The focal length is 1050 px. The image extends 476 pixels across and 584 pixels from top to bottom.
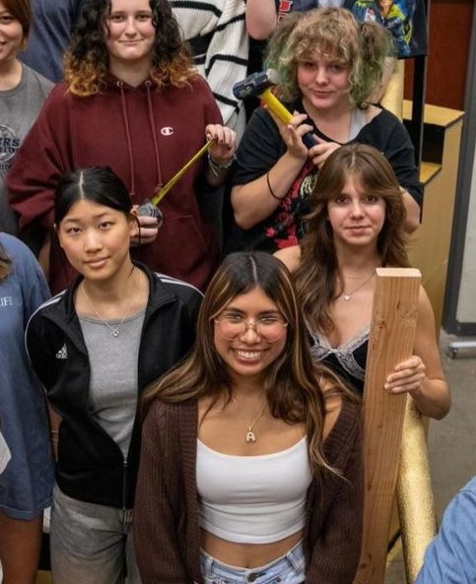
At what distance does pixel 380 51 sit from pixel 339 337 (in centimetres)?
84

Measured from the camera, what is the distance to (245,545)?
87.1 inches

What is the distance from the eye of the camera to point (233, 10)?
308 cm

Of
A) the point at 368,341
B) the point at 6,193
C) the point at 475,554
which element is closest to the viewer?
the point at 475,554

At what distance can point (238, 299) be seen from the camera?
81.3 inches

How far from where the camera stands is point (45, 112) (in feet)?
8.70

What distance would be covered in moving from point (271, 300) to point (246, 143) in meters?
0.84

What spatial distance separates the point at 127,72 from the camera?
2681mm

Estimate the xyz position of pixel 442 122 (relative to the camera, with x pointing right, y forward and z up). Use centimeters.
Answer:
(88, 453, 73)

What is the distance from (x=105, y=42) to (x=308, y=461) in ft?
3.93

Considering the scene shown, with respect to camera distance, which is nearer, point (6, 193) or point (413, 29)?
point (6, 193)

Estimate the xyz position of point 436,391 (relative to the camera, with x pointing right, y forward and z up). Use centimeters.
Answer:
(45, 244, -23)

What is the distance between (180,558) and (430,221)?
102 inches

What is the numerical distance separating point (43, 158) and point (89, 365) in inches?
25.3

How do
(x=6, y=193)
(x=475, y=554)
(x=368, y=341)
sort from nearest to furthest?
(x=475, y=554)
(x=368, y=341)
(x=6, y=193)

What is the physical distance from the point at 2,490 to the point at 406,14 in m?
1.86

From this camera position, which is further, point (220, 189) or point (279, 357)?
point (220, 189)

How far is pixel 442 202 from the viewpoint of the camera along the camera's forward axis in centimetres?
461

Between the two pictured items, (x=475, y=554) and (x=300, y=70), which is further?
(x=300, y=70)

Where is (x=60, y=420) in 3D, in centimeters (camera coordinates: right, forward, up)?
(-41, 242, -29)

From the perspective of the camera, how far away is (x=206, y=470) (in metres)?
2.14

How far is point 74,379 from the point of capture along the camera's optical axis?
2275 mm

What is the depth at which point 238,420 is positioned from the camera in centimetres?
216
